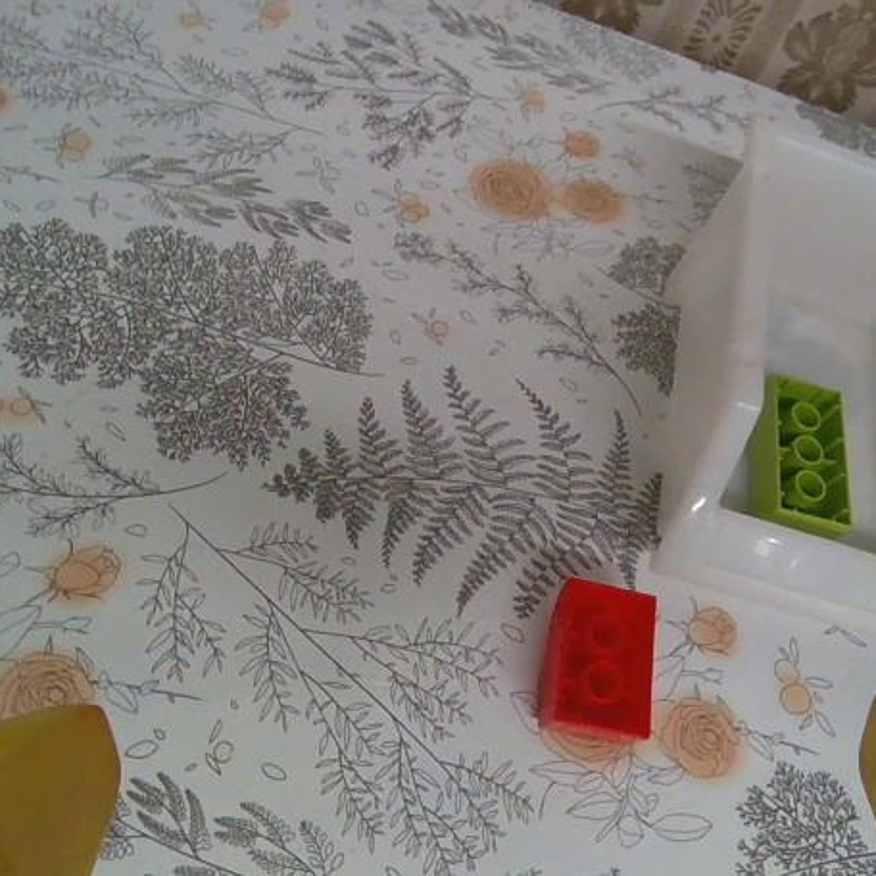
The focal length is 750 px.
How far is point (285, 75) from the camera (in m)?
0.363
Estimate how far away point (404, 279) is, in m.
0.324
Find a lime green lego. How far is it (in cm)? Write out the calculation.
Pixel: (798, 450)
Endpoints: (750, 460), (844, 453)
Span in pixels = sqrt((844 - 750)^2 + (460 - 453)^2) = 94 px
Physical span ≈ 3.9 cm
Depth = focal length * physical span / span in pixels = 750 * 3.9 / 94 = 31.1 cm
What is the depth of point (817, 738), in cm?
27.1
